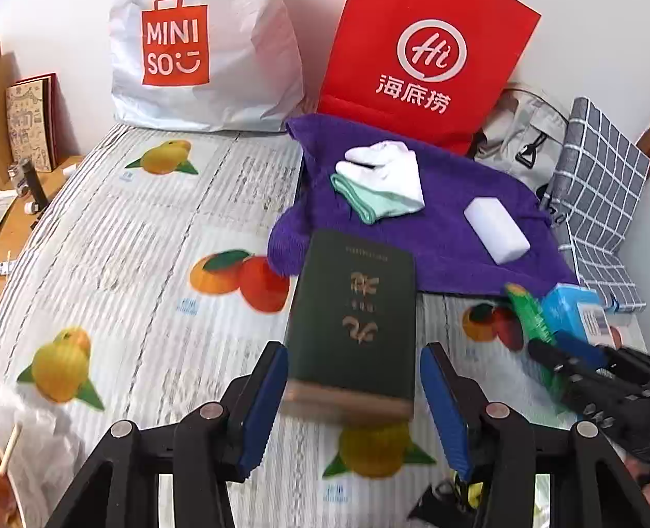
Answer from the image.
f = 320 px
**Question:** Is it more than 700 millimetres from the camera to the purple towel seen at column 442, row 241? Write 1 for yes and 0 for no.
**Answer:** 0

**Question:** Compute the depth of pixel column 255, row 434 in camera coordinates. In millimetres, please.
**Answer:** 77

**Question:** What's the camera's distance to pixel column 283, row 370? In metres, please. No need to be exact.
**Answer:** 0.11

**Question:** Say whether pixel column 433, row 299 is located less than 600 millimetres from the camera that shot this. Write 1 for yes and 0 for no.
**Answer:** 1

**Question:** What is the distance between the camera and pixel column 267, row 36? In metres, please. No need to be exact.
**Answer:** 0.25

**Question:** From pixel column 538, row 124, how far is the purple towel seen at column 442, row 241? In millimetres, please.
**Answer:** 265

